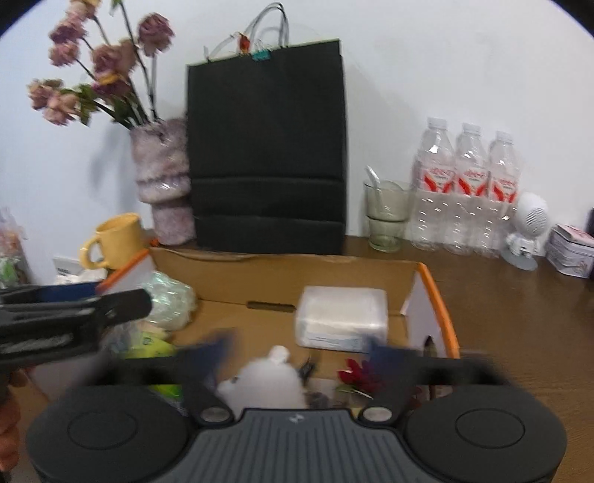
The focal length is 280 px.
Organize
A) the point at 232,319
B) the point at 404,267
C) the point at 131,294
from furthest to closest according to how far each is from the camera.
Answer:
1. the point at 232,319
2. the point at 404,267
3. the point at 131,294

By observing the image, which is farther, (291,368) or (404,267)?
(404,267)

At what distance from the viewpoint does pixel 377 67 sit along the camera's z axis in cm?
35.6

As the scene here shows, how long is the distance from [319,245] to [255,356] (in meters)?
0.209

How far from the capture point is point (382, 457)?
0.138 feet

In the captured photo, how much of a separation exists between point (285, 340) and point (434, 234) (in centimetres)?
32.4

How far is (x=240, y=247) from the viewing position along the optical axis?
0.448 meters

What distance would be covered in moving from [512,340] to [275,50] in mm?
486

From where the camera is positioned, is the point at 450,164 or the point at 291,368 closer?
the point at 291,368

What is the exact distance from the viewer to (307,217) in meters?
0.399

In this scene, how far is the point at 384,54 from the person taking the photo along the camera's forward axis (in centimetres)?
34.1

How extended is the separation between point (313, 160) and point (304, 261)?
0.518 ft

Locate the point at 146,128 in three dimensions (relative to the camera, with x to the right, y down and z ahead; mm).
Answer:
(-258, -237, 373)

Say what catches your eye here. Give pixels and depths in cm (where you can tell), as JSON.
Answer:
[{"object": "white packet", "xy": [342, 318], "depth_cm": 24.5}, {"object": "brown tabletop", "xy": [520, 316], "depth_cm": 27.6}, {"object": "red flower", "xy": [358, 373]}, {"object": "black bag", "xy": [267, 149], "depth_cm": 36.7}, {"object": "white soft toy", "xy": [266, 379], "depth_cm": 17.5}]

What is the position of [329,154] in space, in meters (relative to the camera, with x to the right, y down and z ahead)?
(0.042, -0.151, 0.345)

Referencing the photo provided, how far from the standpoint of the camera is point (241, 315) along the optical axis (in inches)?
12.29

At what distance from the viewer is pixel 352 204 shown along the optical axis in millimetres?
484

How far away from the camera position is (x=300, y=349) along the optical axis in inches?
10.42
